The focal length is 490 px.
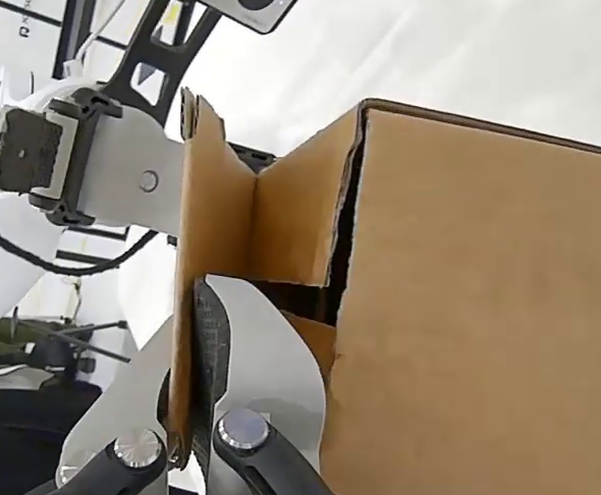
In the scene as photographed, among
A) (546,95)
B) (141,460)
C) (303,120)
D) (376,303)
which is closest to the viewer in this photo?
(141,460)

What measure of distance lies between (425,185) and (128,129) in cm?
11.7

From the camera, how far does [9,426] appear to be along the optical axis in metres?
0.716

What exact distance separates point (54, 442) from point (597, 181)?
860mm

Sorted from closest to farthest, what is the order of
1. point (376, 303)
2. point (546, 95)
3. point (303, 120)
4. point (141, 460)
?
point (141, 460) → point (376, 303) → point (546, 95) → point (303, 120)

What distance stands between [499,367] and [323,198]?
54 mm

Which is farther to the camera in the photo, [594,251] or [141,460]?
[594,251]

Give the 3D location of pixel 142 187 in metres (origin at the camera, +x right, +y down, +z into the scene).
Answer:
(-0.063, -0.023, 0.187)

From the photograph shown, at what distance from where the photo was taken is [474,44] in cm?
23.8

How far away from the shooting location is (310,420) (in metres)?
0.091

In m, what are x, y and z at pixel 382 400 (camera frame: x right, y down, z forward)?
(0.017, 0.034, 0.108)

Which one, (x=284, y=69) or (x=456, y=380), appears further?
(x=284, y=69)

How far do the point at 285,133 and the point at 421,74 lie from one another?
117mm

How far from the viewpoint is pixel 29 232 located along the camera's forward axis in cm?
27.1

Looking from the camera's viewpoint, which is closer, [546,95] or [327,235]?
[327,235]

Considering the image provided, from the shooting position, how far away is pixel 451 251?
4.31 inches

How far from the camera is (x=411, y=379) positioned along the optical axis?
109 mm

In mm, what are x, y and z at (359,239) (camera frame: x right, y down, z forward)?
(11, -1, 106)

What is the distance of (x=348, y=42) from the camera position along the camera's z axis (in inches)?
12.32

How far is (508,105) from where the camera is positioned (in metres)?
0.217

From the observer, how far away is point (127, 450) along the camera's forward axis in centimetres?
7.6

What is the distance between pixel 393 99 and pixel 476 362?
18.9cm

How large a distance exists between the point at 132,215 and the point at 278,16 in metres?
0.109
